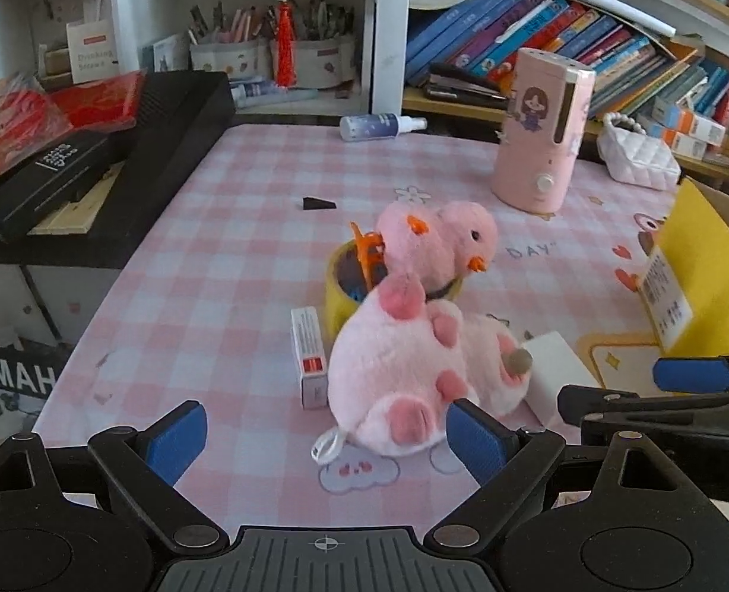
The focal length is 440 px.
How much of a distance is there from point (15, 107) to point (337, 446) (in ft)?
2.171

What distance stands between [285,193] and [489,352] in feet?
0.946

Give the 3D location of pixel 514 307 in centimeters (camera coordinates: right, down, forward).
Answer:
(11.6, 0.9, 32.7)

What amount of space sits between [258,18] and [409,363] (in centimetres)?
68.6

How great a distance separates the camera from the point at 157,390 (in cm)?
24.6

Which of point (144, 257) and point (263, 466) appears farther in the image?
point (144, 257)

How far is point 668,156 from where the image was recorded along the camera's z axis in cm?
52.6

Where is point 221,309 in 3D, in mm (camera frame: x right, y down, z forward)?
(-101, 9, 304)

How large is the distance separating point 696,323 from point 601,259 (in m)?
0.143

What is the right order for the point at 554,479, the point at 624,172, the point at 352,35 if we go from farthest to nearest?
the point at 352,35, the point at 624,172, the point at 554,479

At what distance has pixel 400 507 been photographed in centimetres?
20.8

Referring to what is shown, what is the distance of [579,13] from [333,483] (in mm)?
699

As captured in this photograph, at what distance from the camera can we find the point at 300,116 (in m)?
0.613

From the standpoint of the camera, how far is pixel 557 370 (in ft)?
0.820

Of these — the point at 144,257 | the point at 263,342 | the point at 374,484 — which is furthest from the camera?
the point at 144,257

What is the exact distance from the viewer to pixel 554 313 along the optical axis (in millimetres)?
327

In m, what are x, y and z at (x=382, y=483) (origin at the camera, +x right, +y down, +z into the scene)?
(0.011, 0.098, 0.218)

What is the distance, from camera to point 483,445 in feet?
0.369

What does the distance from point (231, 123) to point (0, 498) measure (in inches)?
23.83

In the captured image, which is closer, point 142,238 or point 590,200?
point 142,238

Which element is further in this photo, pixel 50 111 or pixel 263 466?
pixel 50 111

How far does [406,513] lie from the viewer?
0.205 m

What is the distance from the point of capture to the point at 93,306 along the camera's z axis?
0.924 metres
